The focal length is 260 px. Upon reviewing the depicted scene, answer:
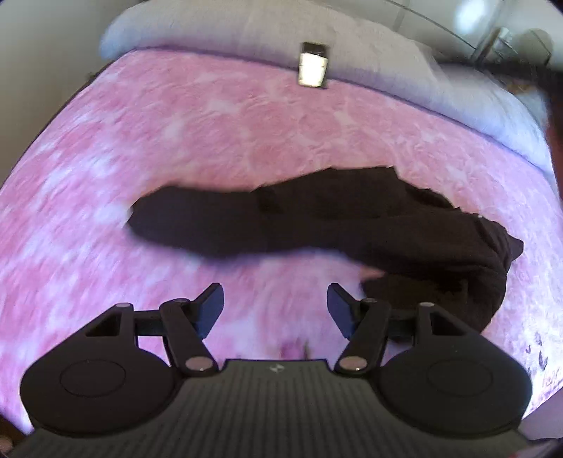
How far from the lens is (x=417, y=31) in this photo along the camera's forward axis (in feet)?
4.673

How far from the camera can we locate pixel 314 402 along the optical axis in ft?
0.157

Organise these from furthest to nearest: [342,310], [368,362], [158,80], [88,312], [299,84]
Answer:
[299,84] → [158,80] → [88,312] → [342,310] → [368,362]

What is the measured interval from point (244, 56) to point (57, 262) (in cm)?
66.5

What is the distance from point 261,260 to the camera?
33.9 centimetres

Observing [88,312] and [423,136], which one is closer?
[88,312]

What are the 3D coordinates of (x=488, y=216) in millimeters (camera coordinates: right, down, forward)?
(541, -27, 506)

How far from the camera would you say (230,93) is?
53.6 centimetres

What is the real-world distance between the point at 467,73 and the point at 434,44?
3.867 feet

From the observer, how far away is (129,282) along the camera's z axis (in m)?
0.276

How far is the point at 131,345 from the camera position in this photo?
0.062 m

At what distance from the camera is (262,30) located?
0.582 metres

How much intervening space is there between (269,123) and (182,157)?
0.637ft

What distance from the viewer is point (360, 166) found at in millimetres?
483

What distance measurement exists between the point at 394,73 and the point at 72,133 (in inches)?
34.03

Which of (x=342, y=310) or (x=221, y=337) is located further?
(x=221, y=337)

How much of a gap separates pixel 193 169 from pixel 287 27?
1.847 feet

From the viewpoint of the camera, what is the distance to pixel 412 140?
594 mm

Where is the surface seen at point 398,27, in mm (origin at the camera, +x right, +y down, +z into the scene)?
(944, -1565, 1428)

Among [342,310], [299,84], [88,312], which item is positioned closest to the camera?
[342,310]

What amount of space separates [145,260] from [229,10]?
0.737 m

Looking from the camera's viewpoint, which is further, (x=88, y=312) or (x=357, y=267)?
(x=357, y=267)

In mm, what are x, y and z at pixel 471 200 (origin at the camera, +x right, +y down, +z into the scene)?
(487, -68, 520)
